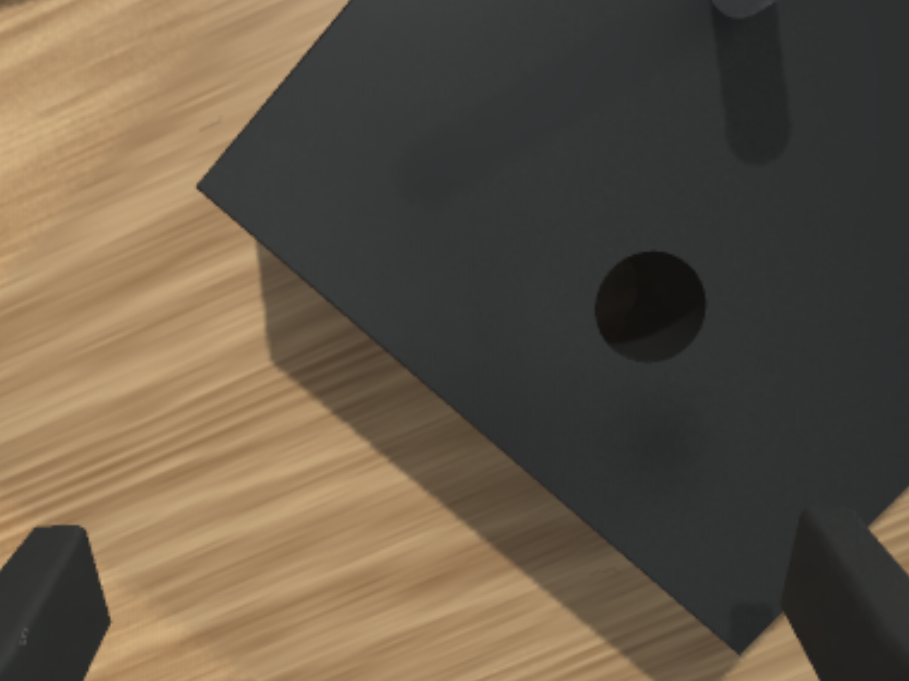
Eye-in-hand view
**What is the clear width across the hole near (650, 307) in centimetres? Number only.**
1.8

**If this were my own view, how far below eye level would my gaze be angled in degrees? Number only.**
82

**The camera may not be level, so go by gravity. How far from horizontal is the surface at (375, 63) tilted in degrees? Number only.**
0

